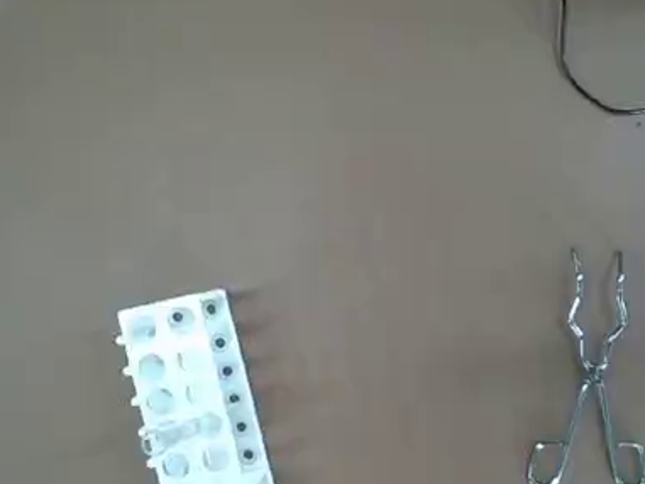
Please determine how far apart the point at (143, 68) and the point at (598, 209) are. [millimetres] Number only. 443
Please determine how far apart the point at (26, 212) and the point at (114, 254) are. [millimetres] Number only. 96
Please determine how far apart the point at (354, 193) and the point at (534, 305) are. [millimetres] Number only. 197
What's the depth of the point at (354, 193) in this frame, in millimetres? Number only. 619
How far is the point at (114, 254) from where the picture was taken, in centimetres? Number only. 64.0
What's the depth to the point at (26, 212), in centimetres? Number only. 64.9
